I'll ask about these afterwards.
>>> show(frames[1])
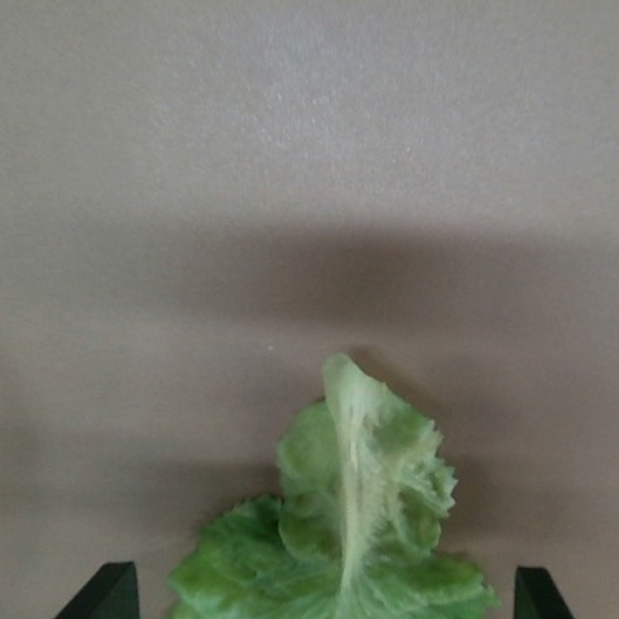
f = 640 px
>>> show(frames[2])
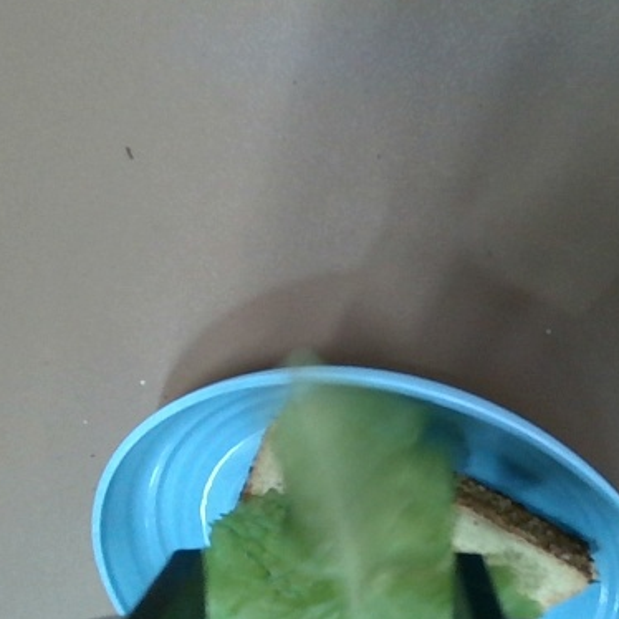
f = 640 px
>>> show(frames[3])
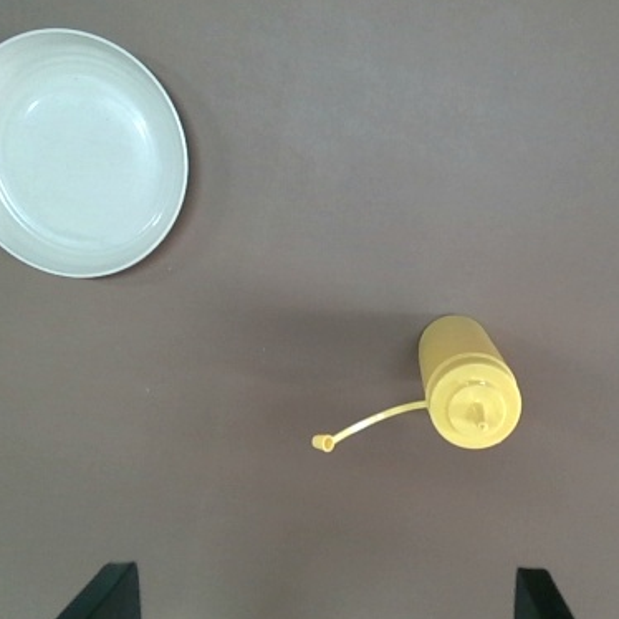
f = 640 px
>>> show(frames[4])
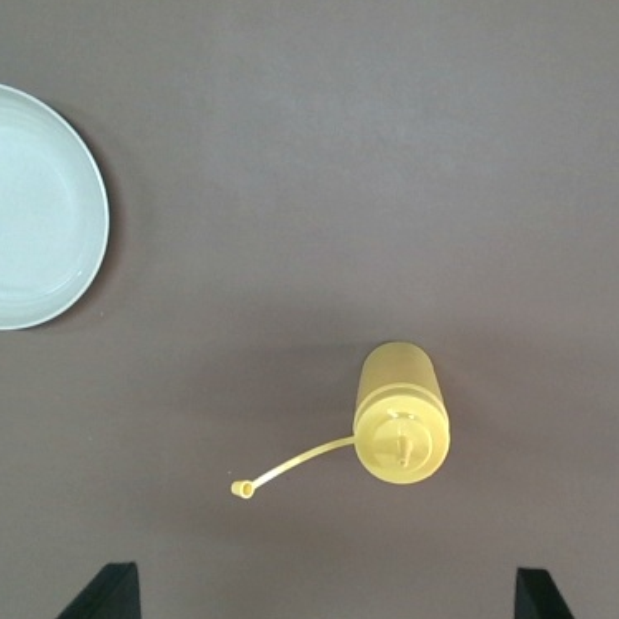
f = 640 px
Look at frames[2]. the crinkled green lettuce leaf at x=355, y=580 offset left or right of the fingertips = right 0.5 centimetres
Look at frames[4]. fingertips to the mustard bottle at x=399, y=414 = 24.4 centimetres
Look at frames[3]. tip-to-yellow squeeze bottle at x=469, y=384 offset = right 7.5 centimetres, then up 0.7 centimetres, then forward 26.0 centimetres
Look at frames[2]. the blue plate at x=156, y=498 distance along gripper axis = 6.0 centimetres
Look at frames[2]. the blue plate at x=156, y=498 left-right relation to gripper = left
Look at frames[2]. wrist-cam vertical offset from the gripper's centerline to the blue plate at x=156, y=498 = up 0.1 centimetres
